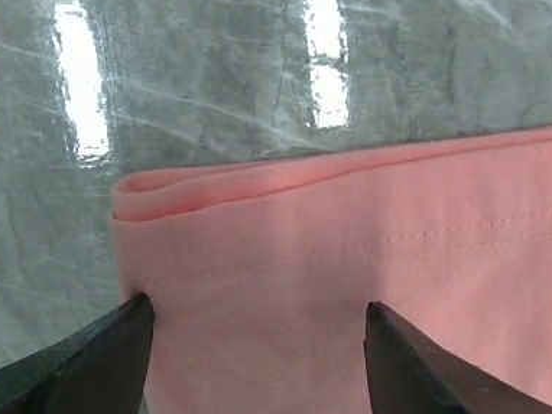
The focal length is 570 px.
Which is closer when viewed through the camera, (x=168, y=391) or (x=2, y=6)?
(x=2, y=6)

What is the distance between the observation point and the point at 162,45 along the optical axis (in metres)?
0.138

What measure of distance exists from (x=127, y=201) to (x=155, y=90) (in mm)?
28

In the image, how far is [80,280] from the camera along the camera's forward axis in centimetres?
14.9

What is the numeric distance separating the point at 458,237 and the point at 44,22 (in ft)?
0.384

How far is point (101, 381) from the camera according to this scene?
0.352 ft

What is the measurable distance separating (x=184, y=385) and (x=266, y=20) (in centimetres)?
10.0

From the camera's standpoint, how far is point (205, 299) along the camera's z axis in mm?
152

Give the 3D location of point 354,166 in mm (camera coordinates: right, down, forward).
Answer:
(20, -10, 146)

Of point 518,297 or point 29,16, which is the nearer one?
point 29,16

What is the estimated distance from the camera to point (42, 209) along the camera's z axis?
0.476 feet

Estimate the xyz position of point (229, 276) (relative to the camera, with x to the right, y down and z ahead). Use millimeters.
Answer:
(-13, 19, 150)

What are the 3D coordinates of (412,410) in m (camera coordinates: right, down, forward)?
(0.023, 0.035, 0.095)

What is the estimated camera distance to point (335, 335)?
0.157 meters

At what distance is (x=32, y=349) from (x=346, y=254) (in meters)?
0.089

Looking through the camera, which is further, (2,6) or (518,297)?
(518,297)

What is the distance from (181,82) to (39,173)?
43 mm

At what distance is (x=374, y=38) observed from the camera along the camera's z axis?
141 millimetres

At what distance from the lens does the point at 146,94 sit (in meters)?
0.140

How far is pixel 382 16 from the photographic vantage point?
0.459 feet

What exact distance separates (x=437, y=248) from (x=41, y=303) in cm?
10.8
